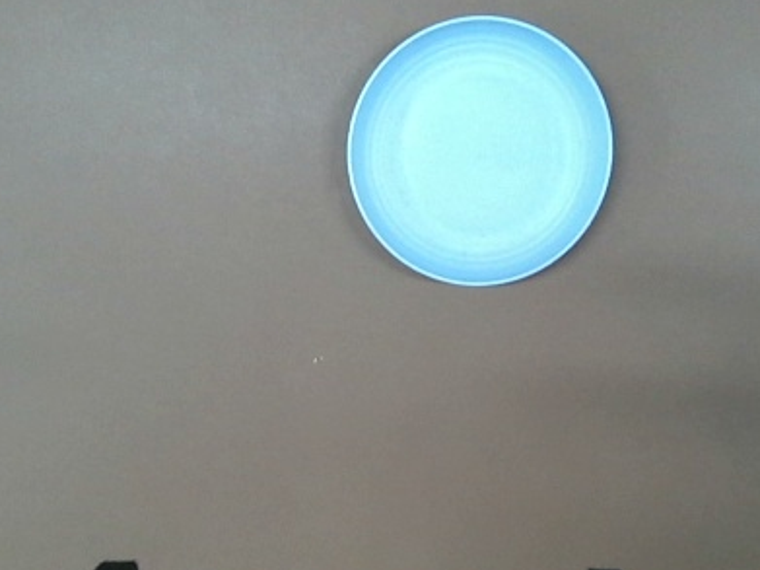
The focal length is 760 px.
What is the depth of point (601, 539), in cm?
64.9
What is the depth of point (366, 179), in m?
0.581
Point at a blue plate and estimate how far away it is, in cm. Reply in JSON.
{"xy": [479, 135], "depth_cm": 57.9}
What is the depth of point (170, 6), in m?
0.581
